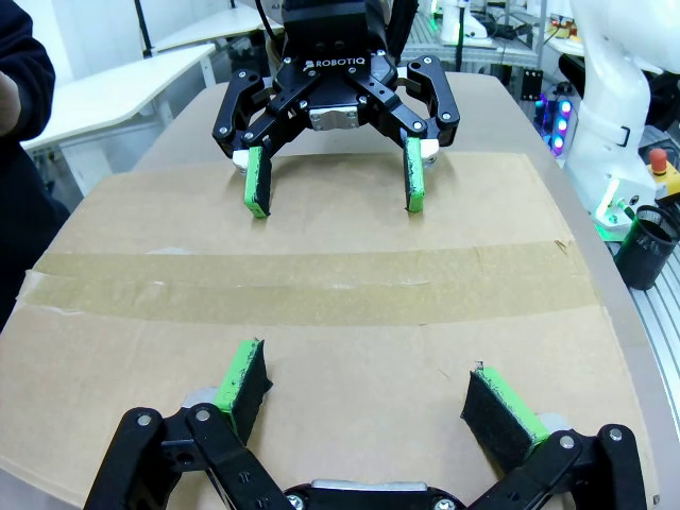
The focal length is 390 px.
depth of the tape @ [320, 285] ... 18.3 cm.
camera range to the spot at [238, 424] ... 10.7 cm.
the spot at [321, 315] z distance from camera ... 17.1 cm.
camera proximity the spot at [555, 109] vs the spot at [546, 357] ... The spot at [546, 357].
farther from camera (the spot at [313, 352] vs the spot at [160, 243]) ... The spot at [160, 243].
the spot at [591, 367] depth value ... 13.9 cm.
